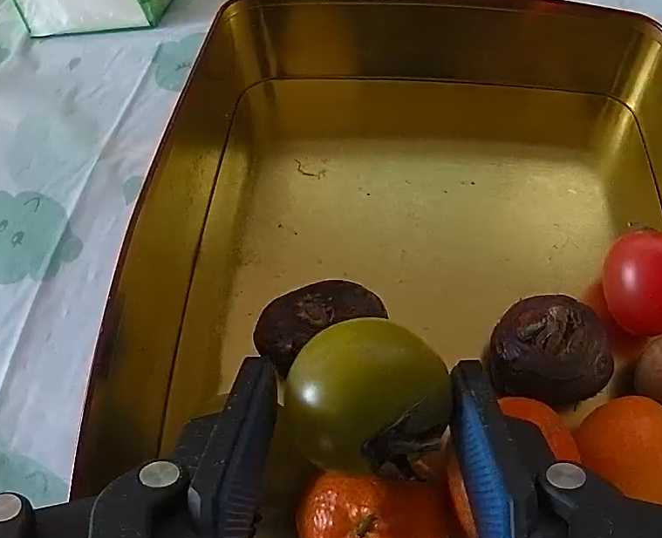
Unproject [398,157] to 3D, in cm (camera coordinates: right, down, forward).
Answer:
(2.5, -4.2, 20.0)

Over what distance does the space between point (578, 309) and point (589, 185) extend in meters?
0.066

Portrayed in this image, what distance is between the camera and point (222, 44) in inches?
7.22

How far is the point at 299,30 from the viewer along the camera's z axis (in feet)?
0.642

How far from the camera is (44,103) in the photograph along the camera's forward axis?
23.8cm

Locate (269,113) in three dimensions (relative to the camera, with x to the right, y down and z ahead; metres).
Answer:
(-0.026, -0.064, 0.214)

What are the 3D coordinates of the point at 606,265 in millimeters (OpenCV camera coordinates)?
(87, 0, 155)

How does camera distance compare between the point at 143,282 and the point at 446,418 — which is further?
the point at 143,282

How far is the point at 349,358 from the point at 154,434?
0.080m

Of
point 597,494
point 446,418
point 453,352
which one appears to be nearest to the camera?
point 597,494

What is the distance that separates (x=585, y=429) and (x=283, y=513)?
0.088 meters

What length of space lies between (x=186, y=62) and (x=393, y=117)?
0.353 ft

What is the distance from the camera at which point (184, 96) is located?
0.158 metres

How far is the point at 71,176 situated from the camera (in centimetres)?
21.3

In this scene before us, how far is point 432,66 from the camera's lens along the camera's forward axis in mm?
207

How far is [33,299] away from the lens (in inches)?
7.33

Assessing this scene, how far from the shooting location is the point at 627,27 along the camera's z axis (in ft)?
0.555

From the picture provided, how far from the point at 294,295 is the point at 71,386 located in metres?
0.088

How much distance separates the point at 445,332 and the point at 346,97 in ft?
0.352

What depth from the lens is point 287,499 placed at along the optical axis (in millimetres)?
147

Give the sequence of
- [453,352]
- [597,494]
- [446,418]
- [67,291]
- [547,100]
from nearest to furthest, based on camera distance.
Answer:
[597,494] → [446,418] → [453,352] → [67,291] → [547,100]
